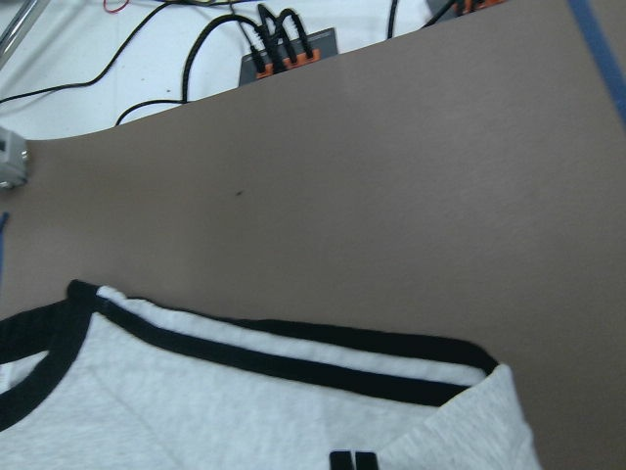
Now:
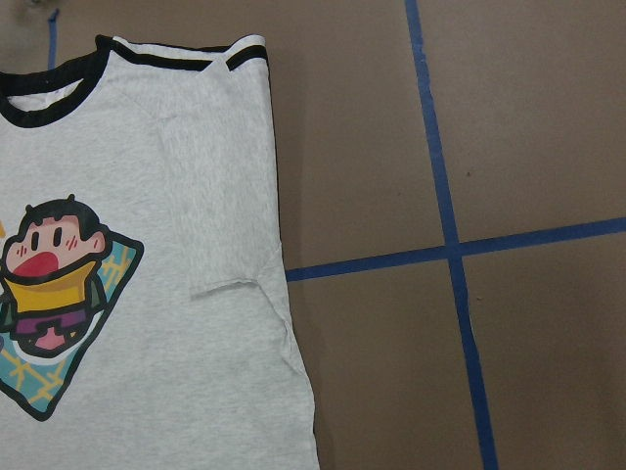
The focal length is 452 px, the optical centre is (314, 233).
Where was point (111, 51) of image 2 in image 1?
[96, 314]
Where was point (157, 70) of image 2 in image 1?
[184, 362]
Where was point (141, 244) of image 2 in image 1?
out of view
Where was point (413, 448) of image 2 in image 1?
out of view
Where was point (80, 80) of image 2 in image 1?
[41, 356]
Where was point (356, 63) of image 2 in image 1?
[606, 402]
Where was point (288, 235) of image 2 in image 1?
out of view
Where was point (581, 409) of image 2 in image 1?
out of view
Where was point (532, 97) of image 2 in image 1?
out of view
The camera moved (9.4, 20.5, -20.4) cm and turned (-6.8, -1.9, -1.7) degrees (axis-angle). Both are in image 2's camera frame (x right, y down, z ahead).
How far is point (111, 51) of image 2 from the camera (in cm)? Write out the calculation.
Same point in image 1: (96, 314)
Lens distortion: small
With the camera's turn undone = (96, 314) rotated by (6.8, 1.9, 1.7) degrees = (115, 253)
Parallax in y = 253 - 51 = 202 px
Pixels from centre = 253 - 233 = 20 px
Depth = (focal length * move down - pixels from centre * move ahead) / parallax = (452 * 20.5 - 20 * (-20.4)) / 202 = (9266 - (-408)) / 202 = 9674 / 202 = 47.9 cm
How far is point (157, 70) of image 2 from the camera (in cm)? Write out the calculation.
Same point in image 1: (184, 362)
Lens distortion: small
With the camera's turn undone = (184, 362) rotated by (6.8, 1.9, 1.7) degrees = (200, 301)
Parallax in y = 301 - 70 = 231 px
Pixels from centre = 301 - 233 = 68 px
Depth = (focal length * move down - pixels from centre * move ahead) / parallax = (452 * 20.5 - 68 * (-20.4)) / 231 = (9266 - (-1387.2)) / 231 = 10653.2 / 231 = 46.1 cm
